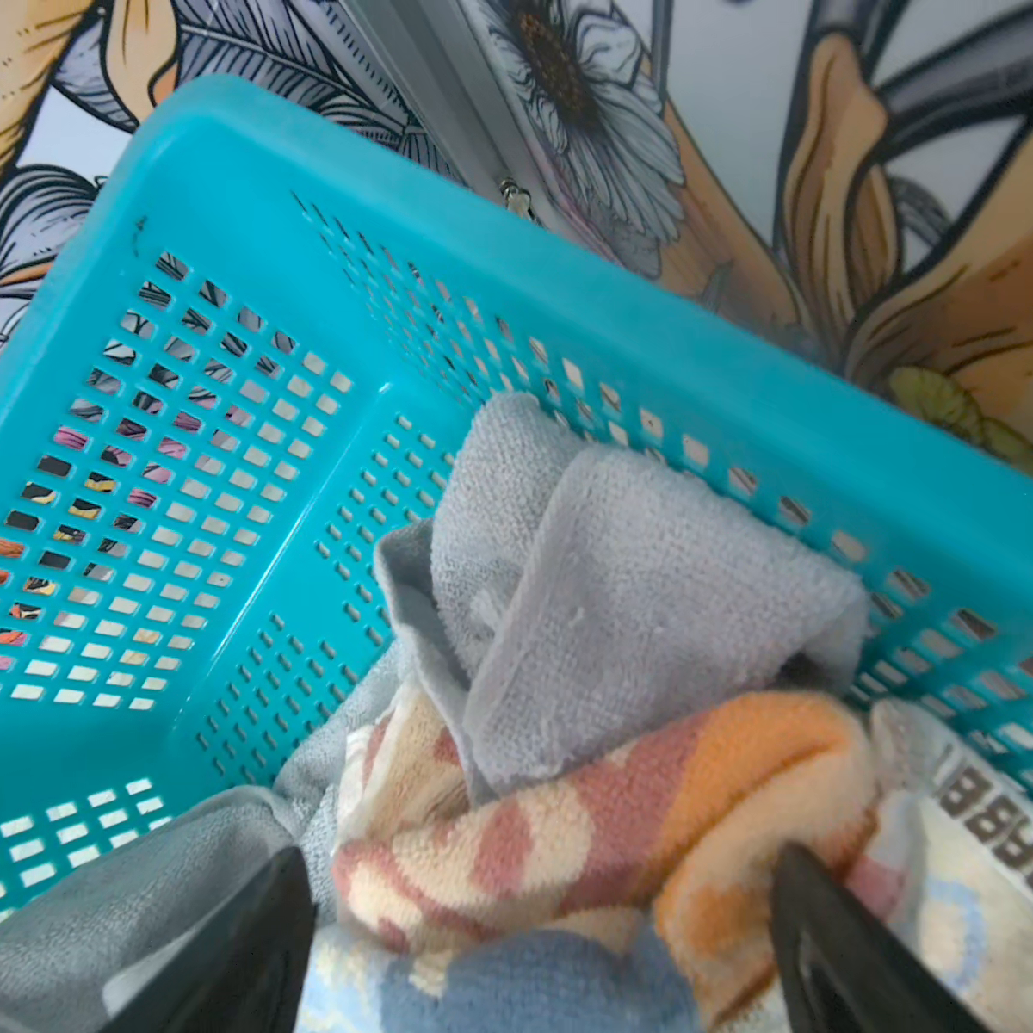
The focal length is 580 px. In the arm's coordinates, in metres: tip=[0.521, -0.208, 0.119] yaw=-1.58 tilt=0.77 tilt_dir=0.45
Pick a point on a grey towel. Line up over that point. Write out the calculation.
Grey towel: at (624, 608)
Spot straight below the gripper: (556, 860)
Error right in the image ≈ 0.013 m
Error up in the image ≈ 0.042 m
Image right, in the arm's axes = (cos(yaw), sin(yaw)) = (cos(-1.58), sin(-1.58)) = (-0.009, -1.000)
Image up, in the arm's axes = (-sin(yaw), cos(yaw)) = (1.000, -0.009)
Move = error right × image right + error up × image up = 0.013 × (-0.009, -1.000) + 0.042 × (1.000, -0.009) = (0.042, -0.013) m
Target = tip + move = (0.521, -0.208) + (0.042, -0.013) = (0.563, -0.221) m
Length of the move = √(0.042² + (-0.013)²) = 0.044 m
Already lined up (within 0.02 m)? 0.044 ≥ 0.02, so no
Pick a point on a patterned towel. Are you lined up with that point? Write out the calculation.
Patterned towel: at (590, 806)
Spot straight below the gripper: (556, 860)
Error right in the image ≈ 0.007 m
Error up in the image ≈ 0.009 m
Image right, in the arm's axes = (cos(yaw), sin(yaw)) = (cos(-1.58), sin(-1.58)) = (-0.009, -1.000)
Image up, in the arm's axes = (-sin(yaw), cos(yaw)) = (1.000, -0.009)
Move = error right × image right + error up × image up = 0.007 × (-0.009, -1.000) + 0.009 × (1.000, -0.009) = (0.009, -0.007) m
Target = tip + move = (0.521, -0.208) + (0.009, -0.007) = (0.530, -0.215) m
Length of the move = √(0.009² + (-0.007)²) = 0.011 m
Lined up (within 0.02 m)? 0.011 < 0.02, so yes
